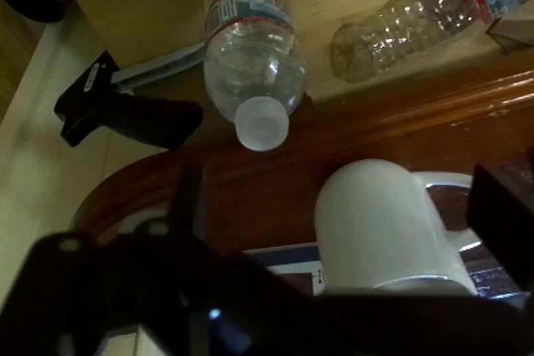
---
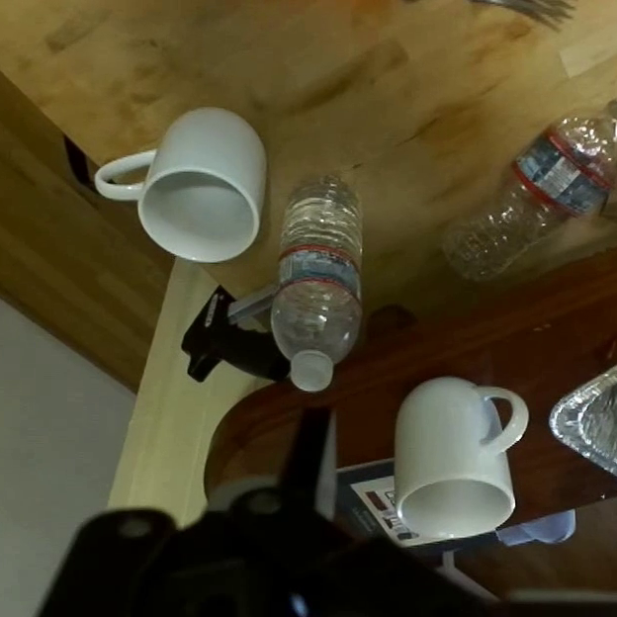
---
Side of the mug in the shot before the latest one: right.
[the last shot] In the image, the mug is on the left.
